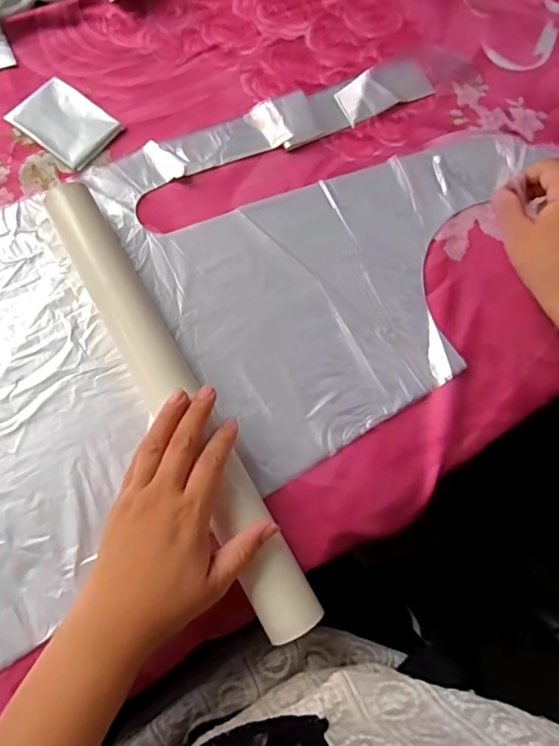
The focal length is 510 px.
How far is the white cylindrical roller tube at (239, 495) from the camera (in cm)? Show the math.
Endpoints: (64, 183), (300, 636)
Physical size ≈ 37.7 cm
Size in pixels = √((300 − 64)² + (636 − 183)²) = 511 px
Distance = focal length × physical size ÷ size in pixels = 510 × 37.7 ÷ 511 = 37.6 cm
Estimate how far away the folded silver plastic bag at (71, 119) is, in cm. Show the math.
Endpoints: (29, 96), (99, 154)
Physical size ≈ 8.2 cm
Size in pixels = √((99 − 29)² + (154 − 96)²) = 91 px
Distance = focal length × physical size ÷ size in pixels = 510 × 8.2 ÷ 91 = 46.0 cm
